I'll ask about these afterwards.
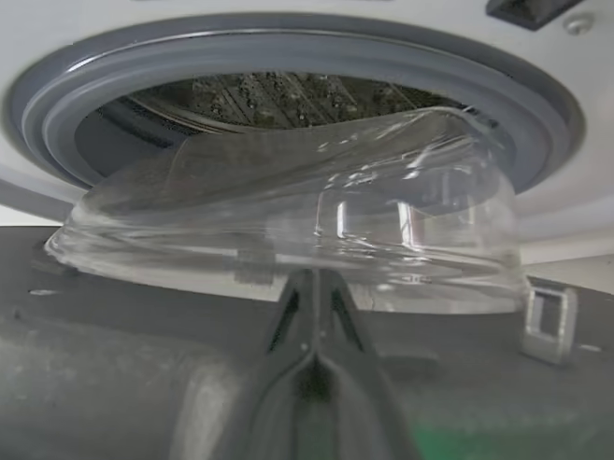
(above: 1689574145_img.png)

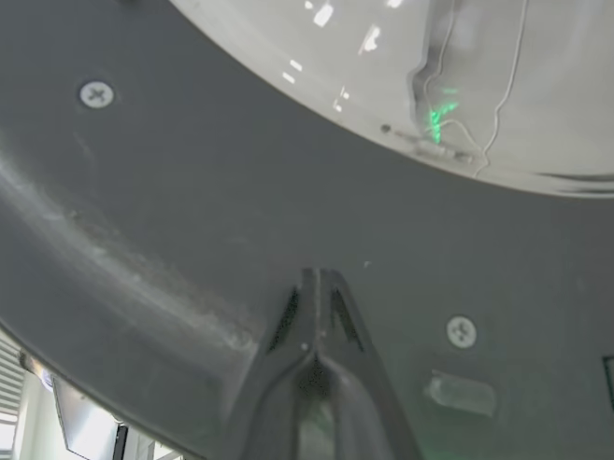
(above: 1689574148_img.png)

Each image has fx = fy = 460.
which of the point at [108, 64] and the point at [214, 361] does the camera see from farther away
the point at [108, 64]

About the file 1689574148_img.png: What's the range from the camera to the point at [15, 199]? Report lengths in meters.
0.117 m

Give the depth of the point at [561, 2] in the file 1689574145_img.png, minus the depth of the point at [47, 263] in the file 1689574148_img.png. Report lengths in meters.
0.034 m

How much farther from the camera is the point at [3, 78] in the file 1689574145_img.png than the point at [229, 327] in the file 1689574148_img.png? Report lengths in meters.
0.091 m

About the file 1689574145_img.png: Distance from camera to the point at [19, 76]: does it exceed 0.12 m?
yep

